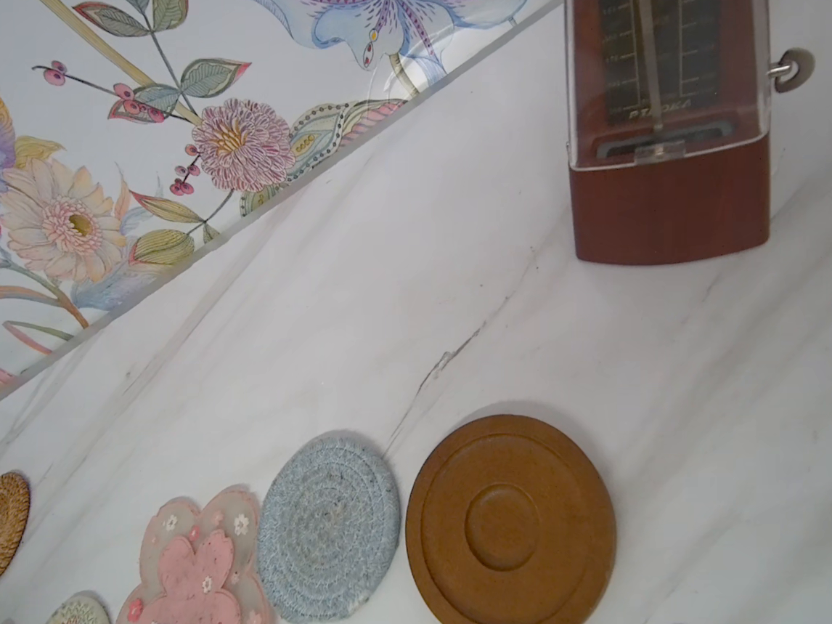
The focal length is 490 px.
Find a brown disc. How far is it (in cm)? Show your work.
Position in the image: (511, 515)
Edge pixels: (409, 562), (611, 504)
Size in the image = sqrt((611 - 409)^2 + (562 - 504)^2) = 210 px
Real size: about 10.7 cm
Depth = focal length * real size / size in the image = 490 * 10.7 / 210 = 25.0 cm
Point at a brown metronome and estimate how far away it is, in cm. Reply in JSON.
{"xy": [671, 70], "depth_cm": 19.2}
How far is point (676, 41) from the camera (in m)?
0.183
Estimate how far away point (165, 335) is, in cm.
46.3
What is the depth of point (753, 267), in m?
0.241
